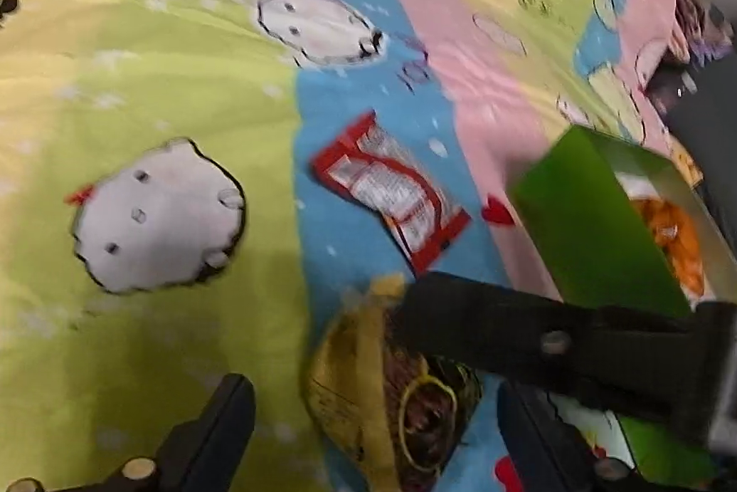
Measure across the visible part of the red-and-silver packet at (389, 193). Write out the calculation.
Actual span ≈ 7.7 cm
Edge pixels: (338, 137), (443, 251)
Apparent span = √((443 - 338)² + (251 - 137)²) = 155 px
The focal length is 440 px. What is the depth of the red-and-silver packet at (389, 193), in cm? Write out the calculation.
Depth = focal length × actual span / apparent span = 440 × 7.7 / 155 = 21.9 cm
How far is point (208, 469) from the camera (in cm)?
7.8
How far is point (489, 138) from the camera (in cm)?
29.9
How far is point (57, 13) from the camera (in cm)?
16.4
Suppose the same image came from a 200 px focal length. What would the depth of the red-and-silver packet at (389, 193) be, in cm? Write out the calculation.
Depth = focal length × actual span / apparent span = 200 × 7.7 / 155 = 9.9 cm
